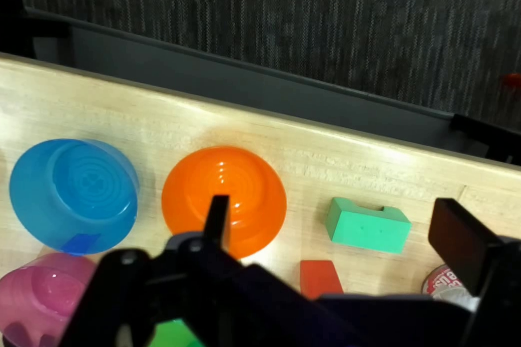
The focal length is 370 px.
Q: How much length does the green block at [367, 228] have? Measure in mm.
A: Best guess, 83 mm.
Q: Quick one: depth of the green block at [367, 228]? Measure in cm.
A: 36.9 cm or so.
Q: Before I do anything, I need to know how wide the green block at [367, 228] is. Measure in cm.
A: Around 4.0 cm, I'd say.
